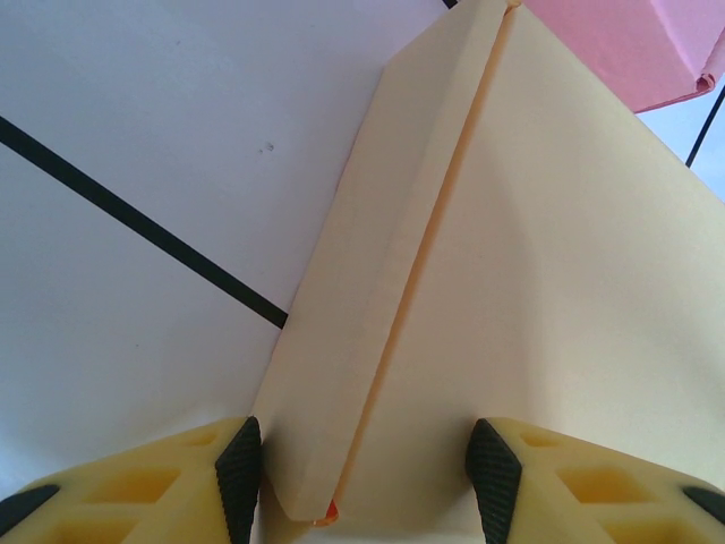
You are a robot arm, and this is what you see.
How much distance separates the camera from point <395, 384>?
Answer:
78 mm.
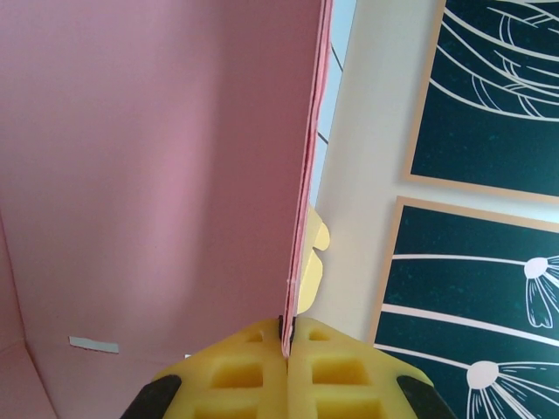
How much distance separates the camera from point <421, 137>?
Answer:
467 mm.
